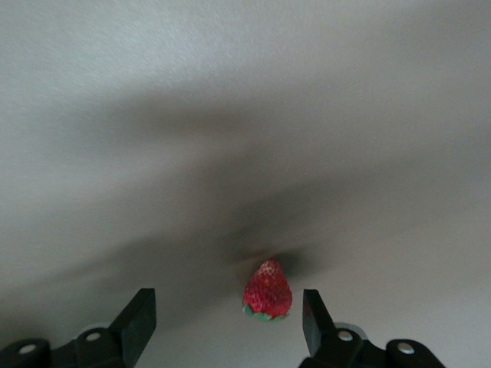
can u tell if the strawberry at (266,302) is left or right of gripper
right
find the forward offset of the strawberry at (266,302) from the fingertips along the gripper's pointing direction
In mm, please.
approximately 8 mm
